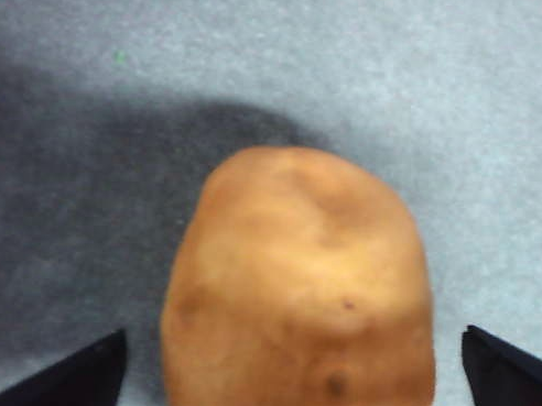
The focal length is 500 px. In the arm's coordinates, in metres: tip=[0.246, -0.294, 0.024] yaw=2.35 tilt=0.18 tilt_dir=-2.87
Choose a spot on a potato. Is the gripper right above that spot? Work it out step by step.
Potato: at (299, 331)
Spot straight below the gripper: (295, 344)
Gap right in the picture ≈ -0.003 m
Gap up in the picture ≈ 0.018 m
Picture right, in the arm's axes = (cos(yaw), sin(yaw)) = (cos(2.35), sin(2.35)) = (-0.703, 0.711)
Picture up, in the arm's axes = (-sin(yaw), cos(yaw)) = (-0.711, -0.703)
Move = gap right × picture right + gap up × picture up = -0.003 × (-0.703, 0.711) + 0.018 × (-0.711, -0.703) = (-0.011, -0.015) m
New position = tip + move = (0.246, -0.294) + (-0.011, -0.015) = (0.235, -0.309) m
Length of the move = √((-0.011)² + (-0.015)²) = 0.019 m
Lined up (within 0.02 m)? 0.019 < 0.02, so yes
